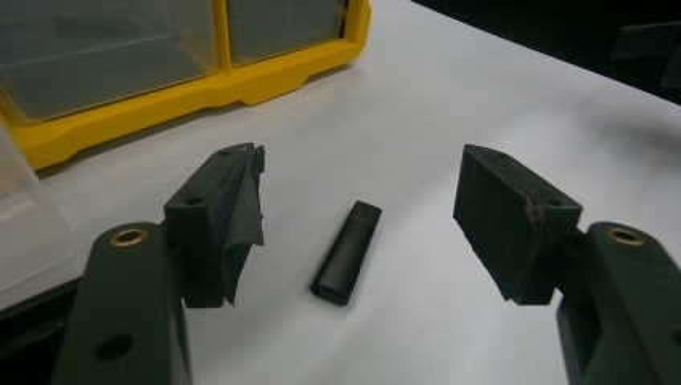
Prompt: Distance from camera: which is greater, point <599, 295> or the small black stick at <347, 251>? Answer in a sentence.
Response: The small black stick at <347, 251> lies farther out.

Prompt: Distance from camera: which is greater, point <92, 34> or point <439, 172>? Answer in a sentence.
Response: Point <439, 172> lies farther out.

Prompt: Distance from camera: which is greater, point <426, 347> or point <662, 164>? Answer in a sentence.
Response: Point <662, 164> lies farther out.

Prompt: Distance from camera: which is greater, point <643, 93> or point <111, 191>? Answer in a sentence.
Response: Point <643, 93> lies farther out.

